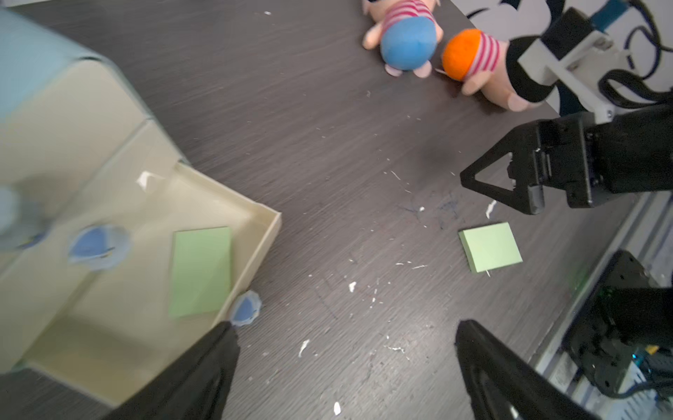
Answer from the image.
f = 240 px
Estimate how far from the lens the light green sticky note located at <200, 271> is. Measure in centimeters. Roughly is fine. Just the number.
Answer:
24
Find the true width of the light green sticky note located at <200, 271>. Measure in centimeters. Roughly is fine. Just the number.
Answer:
6
